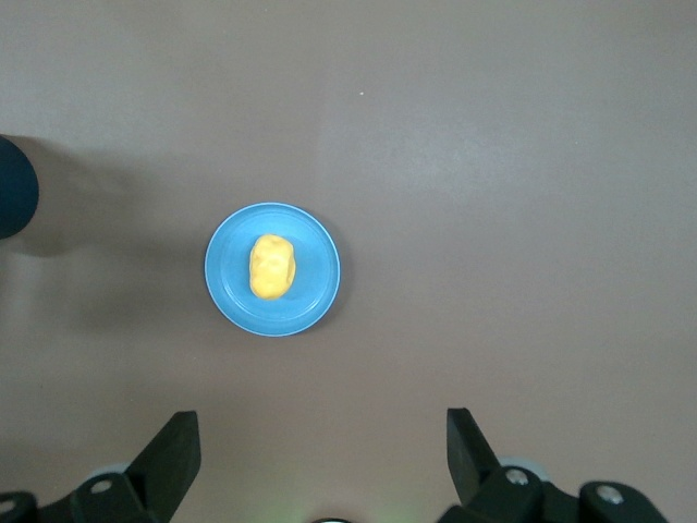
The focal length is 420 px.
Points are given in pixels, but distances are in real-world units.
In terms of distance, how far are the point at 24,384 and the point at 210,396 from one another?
311 millimetres

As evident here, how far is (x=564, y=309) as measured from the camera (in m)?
0.640

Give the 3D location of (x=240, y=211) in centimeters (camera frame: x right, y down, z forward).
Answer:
(-16.2, -7.5, 61.3)

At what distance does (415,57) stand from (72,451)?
83.6 cm

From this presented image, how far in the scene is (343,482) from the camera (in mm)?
699

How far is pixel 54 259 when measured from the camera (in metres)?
0.651

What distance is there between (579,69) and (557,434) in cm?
55.4

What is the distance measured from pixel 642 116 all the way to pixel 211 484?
87.9 centimetres

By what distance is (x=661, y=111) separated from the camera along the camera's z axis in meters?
0.590

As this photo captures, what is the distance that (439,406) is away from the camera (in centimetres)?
67.2

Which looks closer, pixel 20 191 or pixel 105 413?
pixel 20 191

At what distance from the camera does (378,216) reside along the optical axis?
2.054 ft

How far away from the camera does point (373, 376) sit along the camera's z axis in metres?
0.667

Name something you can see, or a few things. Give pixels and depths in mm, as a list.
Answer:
- plate [315, 288]: 638 mm
- potato [271, 266]: 589 mm

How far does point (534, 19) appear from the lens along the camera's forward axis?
1.892 ft

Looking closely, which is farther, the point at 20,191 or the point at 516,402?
the point at 516,402

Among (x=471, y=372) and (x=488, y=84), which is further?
(x=471, y=372)

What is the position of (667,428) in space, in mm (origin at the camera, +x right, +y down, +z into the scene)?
(503, 264, 665)
